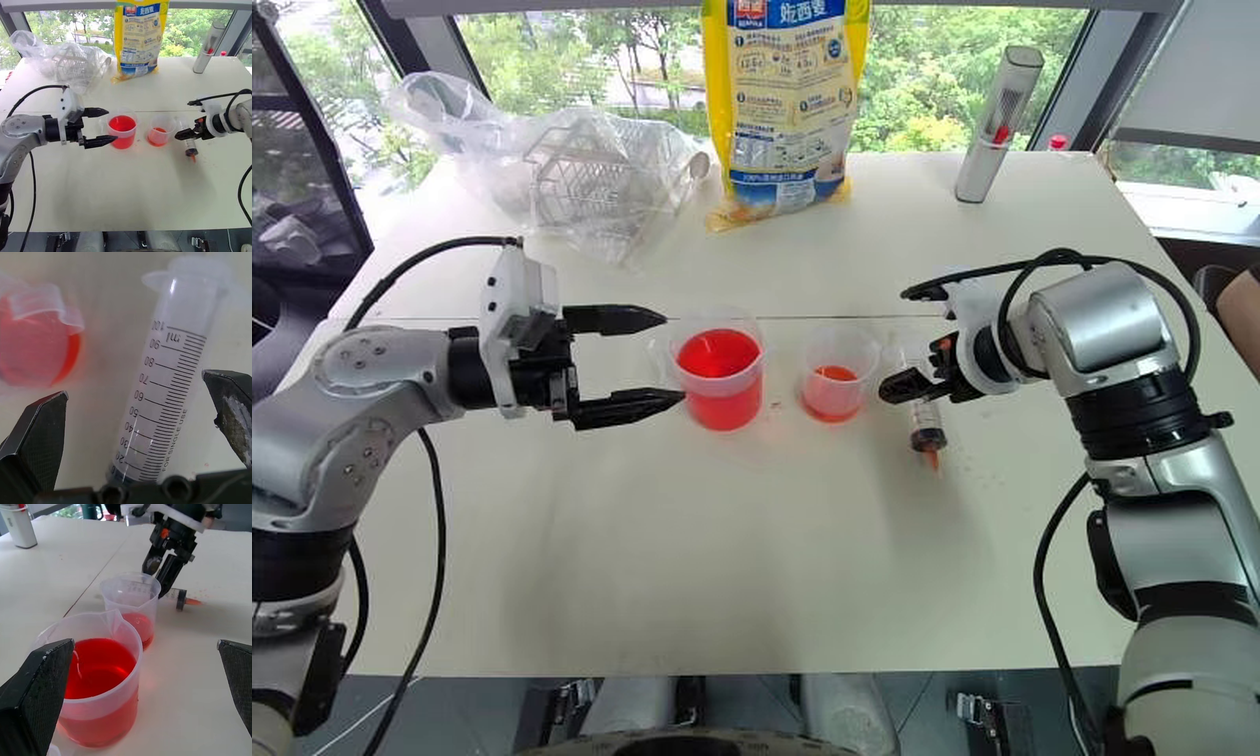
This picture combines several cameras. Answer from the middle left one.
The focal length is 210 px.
i need the depth for pixel (87,270)
Answer in mm. 126
What's the 3D distance pixel (125,338) to pixel (155,328), in mm? 34
How far does the camera sit from pixel (155,328), in mm? 95
